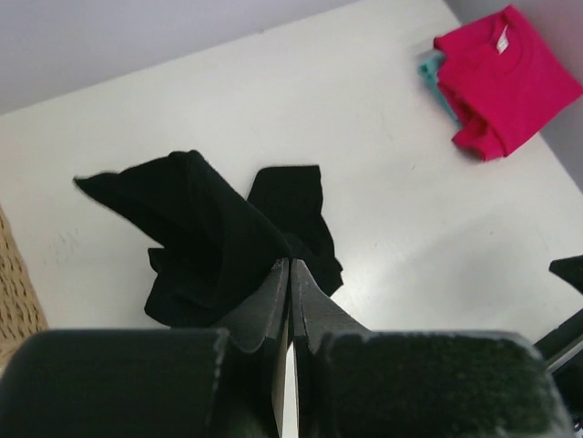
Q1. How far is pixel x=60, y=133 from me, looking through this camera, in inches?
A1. 21.4 in

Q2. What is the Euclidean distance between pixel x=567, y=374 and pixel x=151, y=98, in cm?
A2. 79.2 cm

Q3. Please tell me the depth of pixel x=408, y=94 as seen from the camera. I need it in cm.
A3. 66.7 cm

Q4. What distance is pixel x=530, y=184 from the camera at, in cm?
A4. 65.4 cm

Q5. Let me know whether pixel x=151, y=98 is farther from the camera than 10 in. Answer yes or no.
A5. yes

